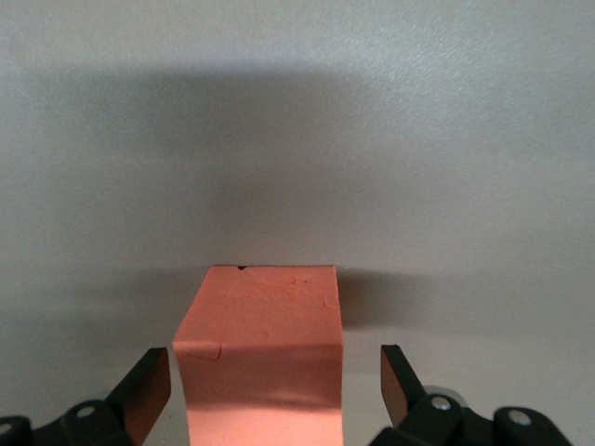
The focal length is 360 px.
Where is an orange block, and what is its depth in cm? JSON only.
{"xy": [258, 339], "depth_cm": 12.7}
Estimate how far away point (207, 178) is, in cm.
16.4
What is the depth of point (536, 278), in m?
0.17
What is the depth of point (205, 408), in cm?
13.5
